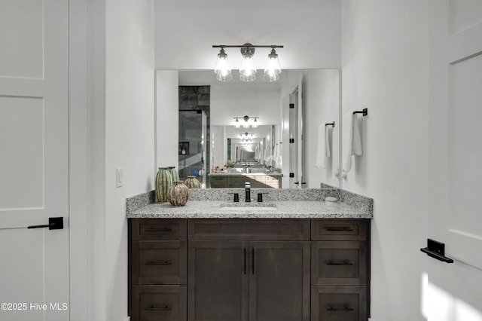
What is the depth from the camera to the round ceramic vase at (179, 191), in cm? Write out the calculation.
Opposite edges: (178, 180), (178, 206)
True size across the view ≈ 20.2 cm
Size in pixels = 206 - 180 = 26 px
Focal length ≈ 280 px
Depth = focal length · true size / size in pixels = 280 · 20.2 / 26 = 217.5 cm
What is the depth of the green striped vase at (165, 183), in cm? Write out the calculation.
Opposite edges: (163, 167), (163, 203)
True size across the view ≈ 29.8 cm
Size in pixels = 203 - 167 = 36 px
Depth = focal length · true size / size in pixels = 280 · 29.8 / 36 = 231.8 cm
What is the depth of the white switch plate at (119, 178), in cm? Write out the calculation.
Opposite edges: (119, 167), (119, 187)
True size across the view ≈ 12.6 cm
Size in pixels = 187 - 167 = 20 px
Depth = focal length · true size / size in pixels = 280 · 12.6 / 20 = 176.4 cm
